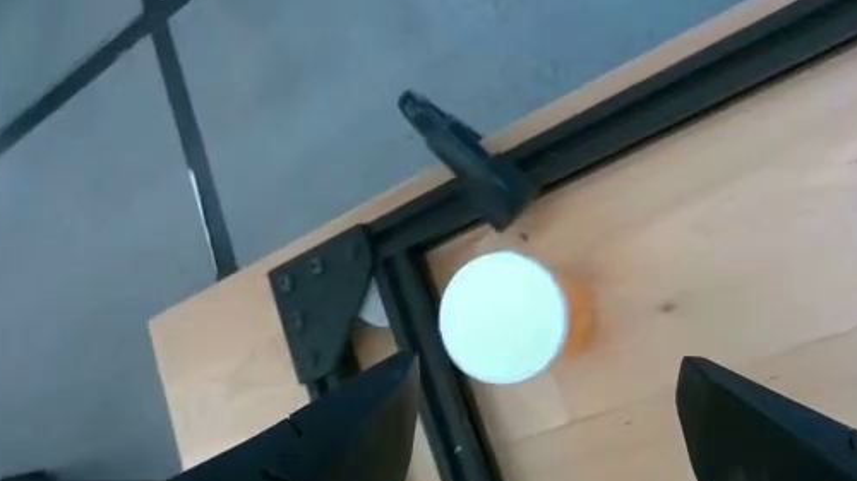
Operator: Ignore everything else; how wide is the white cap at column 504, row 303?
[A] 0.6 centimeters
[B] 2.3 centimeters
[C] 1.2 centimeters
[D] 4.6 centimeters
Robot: D
